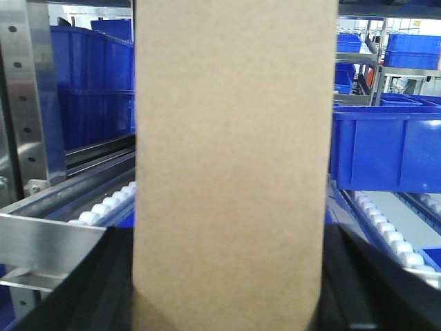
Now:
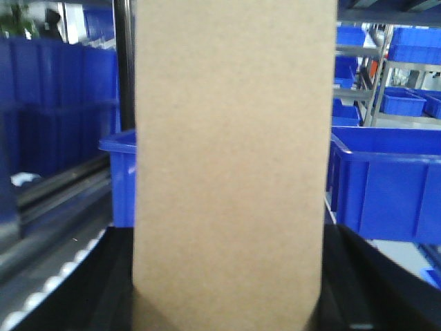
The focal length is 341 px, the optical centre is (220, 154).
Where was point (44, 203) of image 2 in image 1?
[75, 165]
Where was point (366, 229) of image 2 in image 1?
[355, 182]
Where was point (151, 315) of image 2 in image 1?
moved
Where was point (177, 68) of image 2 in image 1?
moved
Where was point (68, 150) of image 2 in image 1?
[92, 129]
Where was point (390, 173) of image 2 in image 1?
[375, 130]
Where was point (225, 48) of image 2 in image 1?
moved
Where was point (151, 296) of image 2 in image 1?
moved
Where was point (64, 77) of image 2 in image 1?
[90, 62]
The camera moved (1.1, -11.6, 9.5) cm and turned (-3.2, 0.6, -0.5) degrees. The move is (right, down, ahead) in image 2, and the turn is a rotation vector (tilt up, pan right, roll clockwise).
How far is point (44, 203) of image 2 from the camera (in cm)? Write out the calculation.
Match in image 1: (75, 165)
Lens distortion: small
With the camera's turn undone = (75, 165) rotated by (3.2, -0.6, 0.5) degrees = (71, 145)
Shift in y = 145 - 203 = -58 px
Pixels from centre = 145 - 154 = -9 px
Depth = (focal length * move down - pixels from centre * move ahead) / shift = (341 * (-11.6) - (-9) * 9.5) / (-58) = (-3955.6 - (-85.5)) / (-58) = -3870.1 / (-58) = 66.7 cm
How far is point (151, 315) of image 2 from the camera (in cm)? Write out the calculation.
Match in image 1: it moved, so can't triangulate
Depth by eye ~ 8.9 cm
